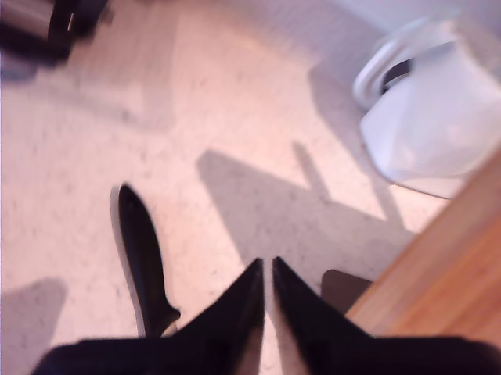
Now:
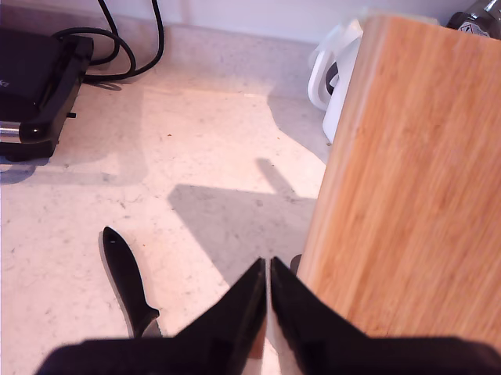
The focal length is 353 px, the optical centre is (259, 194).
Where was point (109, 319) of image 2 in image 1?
[116, 310]
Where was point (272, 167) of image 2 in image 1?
[308, 156]
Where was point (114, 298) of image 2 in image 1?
[124, 282]
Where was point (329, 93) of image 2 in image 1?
[381, 91]
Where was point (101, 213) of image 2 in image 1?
[116, 161]
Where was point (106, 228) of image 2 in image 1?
[125, 187]
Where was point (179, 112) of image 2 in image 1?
[216, 57]
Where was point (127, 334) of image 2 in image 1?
[136, 334]
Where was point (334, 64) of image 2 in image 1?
[405, 62]
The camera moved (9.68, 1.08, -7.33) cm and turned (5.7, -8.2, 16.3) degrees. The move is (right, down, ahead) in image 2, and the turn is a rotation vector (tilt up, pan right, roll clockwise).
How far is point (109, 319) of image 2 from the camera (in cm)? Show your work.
In image 1: (116, 310)
Lens distortion: small
Without the rotation = (116, 310) rotated by (-5.7, 8.2, -16.3) degrees = (209, 374)
Parallax in x = 209 - 109 = 100 px
Pixels from centre = 209 - 259 = -50 px
Depth = (focal length * move right - pixels from centre * move ahead) / parallax = (353 * 9.68 - (-50) * (-7.33)) / 100 = (3417.04 - 366.5) / 100 = 3050.54 / 100 = 30.5 cm
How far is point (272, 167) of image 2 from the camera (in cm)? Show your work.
In image 1: (308, 156)
Lens distortion: small
Without the rotation = (308, 156) rotated by (-5.7, 8.2, -16.3) degrees = (352, 171)
Parallax in x = 352 - 272 = 80 px
Pixels from centre = 352 - 259 = 93 px
Depth = (focal length * move right - pixels from centre * move ahead) / parallax = (353 * 9.68 - 93 * (-7.33)) / 80 = (3417.04 - (-681.69)) / 80 = 4098.73 / 80 = 51.2 cm
